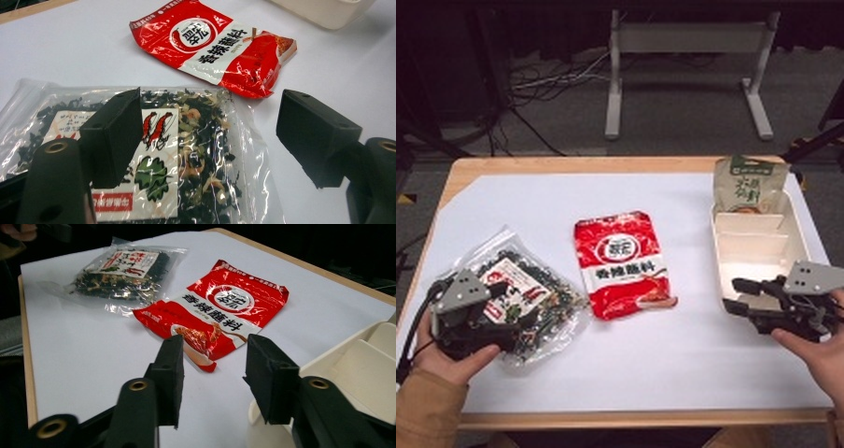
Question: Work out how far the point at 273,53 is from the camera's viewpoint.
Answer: roughly 257 millimetres

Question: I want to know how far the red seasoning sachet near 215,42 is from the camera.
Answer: roughly 304 millimetres

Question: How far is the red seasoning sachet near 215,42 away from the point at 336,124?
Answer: roughly 257 millimetres

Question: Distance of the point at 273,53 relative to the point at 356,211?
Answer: roughly 226 millimetres

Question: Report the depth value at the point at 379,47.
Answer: roughly 319 millimetres

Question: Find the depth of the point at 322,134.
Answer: roughly 77 millimetres

